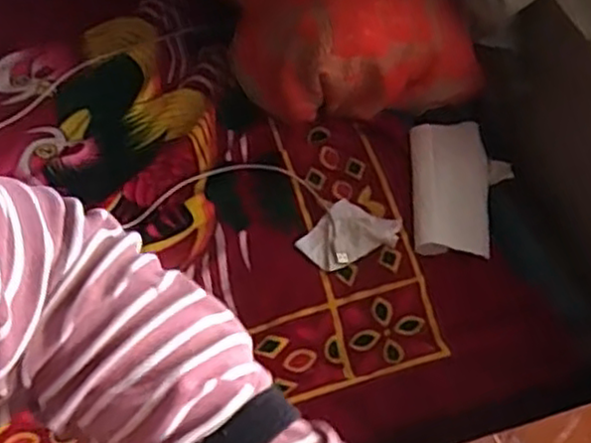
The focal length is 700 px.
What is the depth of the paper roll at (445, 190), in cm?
83.2
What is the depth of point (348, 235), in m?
0.774
